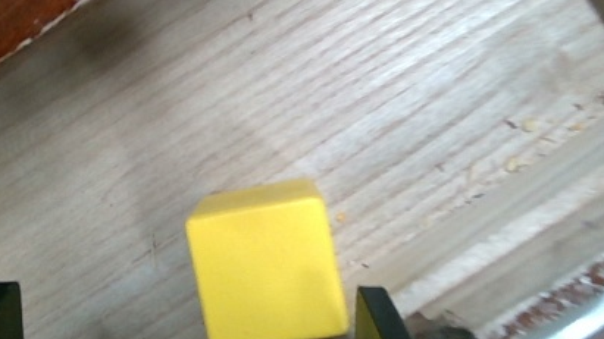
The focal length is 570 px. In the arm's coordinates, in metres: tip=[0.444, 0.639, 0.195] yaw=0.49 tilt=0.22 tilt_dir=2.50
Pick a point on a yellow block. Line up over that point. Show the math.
Yellow block: pixel (268, 281)
Where the gripper would land: (209, 272)
Error right in the image: about 0.020 m
Error up in the image: about -0.003 m
Image right, in the arm's axes = (cos(yaw), sin(yaw)) = (cos(0.49), sin(0.49)) = (0.882, 0.471)
Image up, in the arm's axes = (-sin(yaw), cos(yaw)) = (-0.471, 0.882)
Move = error right * image right + error up * image up = 0.020 * (0.882, 0.471) + (-0.003) * (-0.471, 0.882) = (0.019, 0.007) m
New position = tip + move = (0.444, 0.639) + (0.019, 0.007) = (0.463, 0.646) m
Distance to move = sqrt(0.019^2 + 0.007^2) = 0.02025 m
Lined up before moving (within 0.02 m)? 0.02025 >= 0.02, so no
